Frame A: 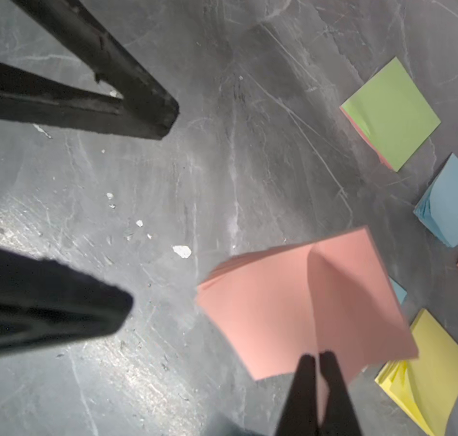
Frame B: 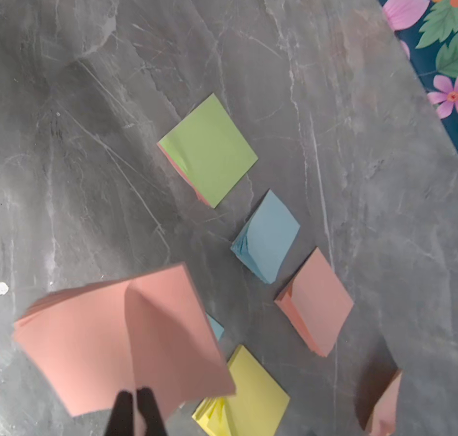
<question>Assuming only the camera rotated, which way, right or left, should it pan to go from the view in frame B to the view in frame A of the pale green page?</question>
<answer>left</answer>
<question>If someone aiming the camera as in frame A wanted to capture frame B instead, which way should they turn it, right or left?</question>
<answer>right</answer>
